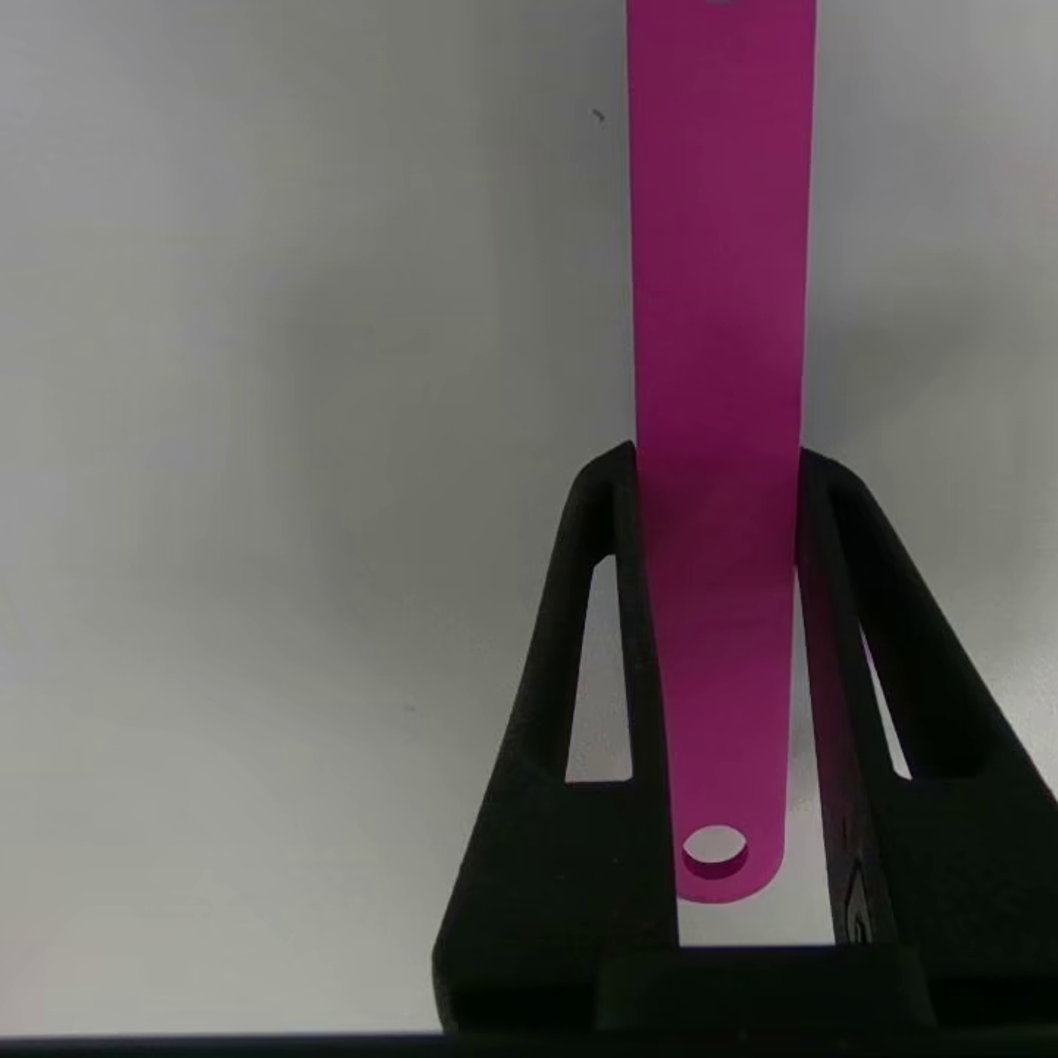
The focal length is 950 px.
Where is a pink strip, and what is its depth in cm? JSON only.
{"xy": [720, 53], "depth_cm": 9.4}
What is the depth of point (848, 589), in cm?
9.8
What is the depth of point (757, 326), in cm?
10.5
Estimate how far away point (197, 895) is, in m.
0.161
